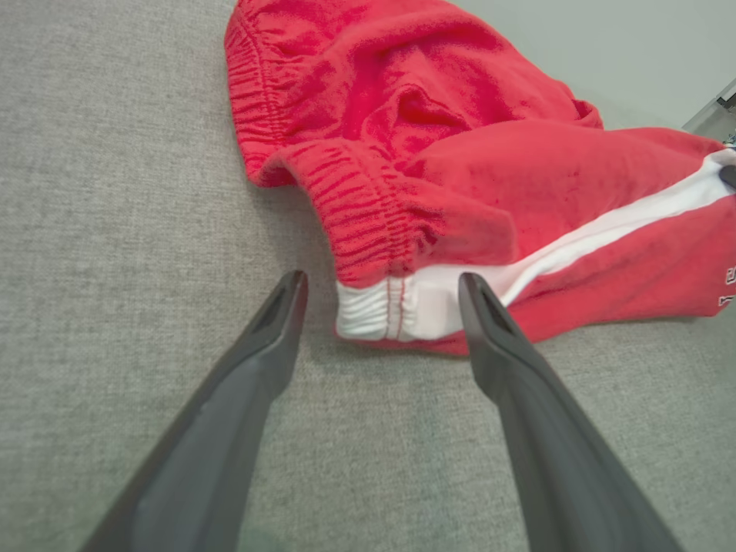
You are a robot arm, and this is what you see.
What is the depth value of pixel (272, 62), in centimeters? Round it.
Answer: I'd say 15 cm.
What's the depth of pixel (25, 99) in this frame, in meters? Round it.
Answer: 0.12 m or so.
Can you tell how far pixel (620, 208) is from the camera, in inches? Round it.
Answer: Pixel (620, 208) sits about 7 in away.
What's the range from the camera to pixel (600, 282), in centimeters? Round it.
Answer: 16 cm.
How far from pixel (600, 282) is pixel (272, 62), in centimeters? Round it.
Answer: It comes to 17 cm.
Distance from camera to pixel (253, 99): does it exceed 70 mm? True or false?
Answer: True
